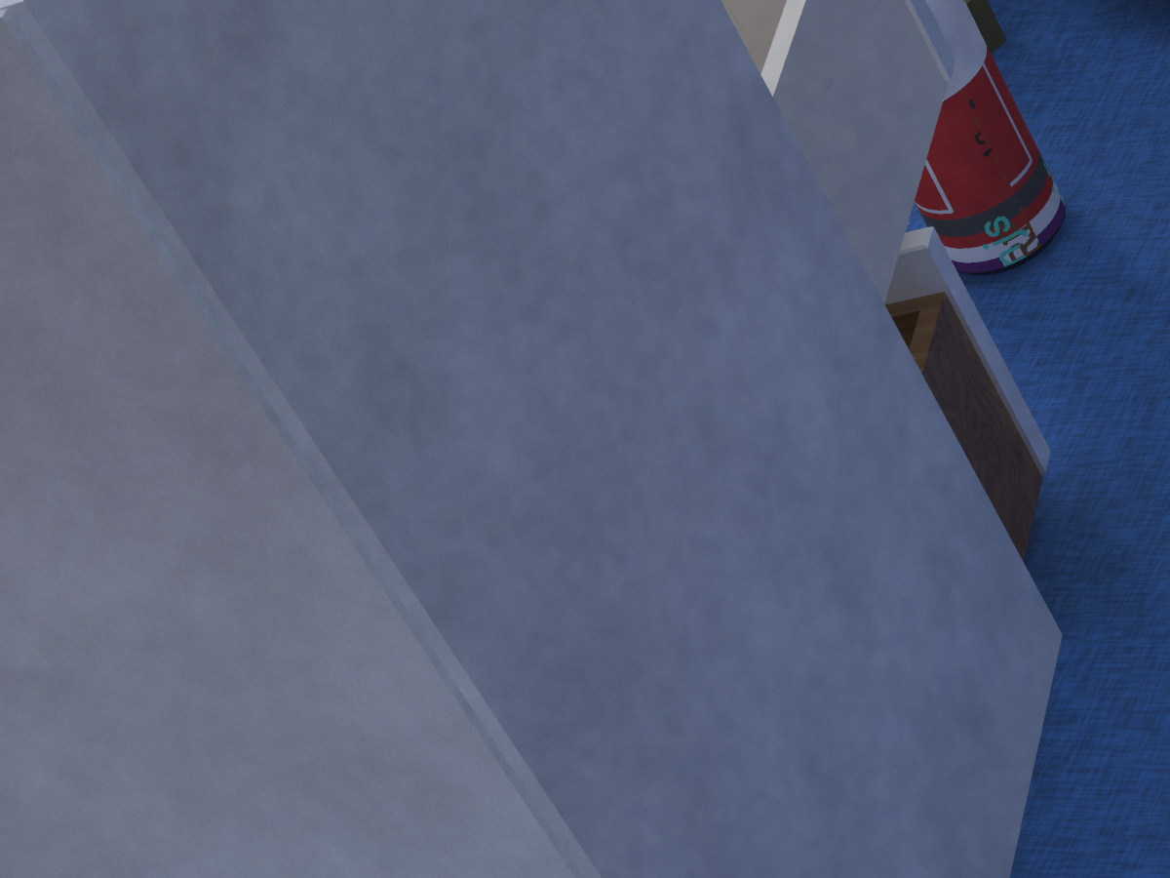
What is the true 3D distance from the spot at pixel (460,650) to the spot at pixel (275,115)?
0.5 feet

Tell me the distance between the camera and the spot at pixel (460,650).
3.2 feet

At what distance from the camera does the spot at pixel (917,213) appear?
5.3 feet

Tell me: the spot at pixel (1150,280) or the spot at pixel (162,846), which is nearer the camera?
the spot at pixel (162,846)

